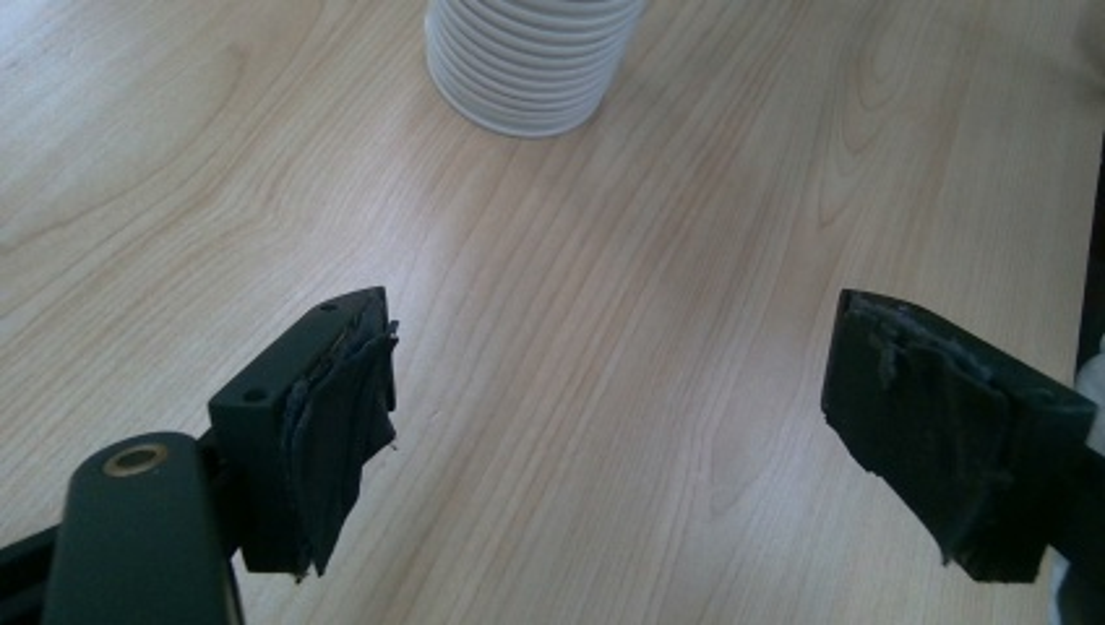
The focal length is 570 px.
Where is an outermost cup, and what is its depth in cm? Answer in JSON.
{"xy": [522, 55], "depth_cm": 17.7}
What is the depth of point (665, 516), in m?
0.178
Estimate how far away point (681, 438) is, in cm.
18.8
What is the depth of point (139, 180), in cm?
17.8
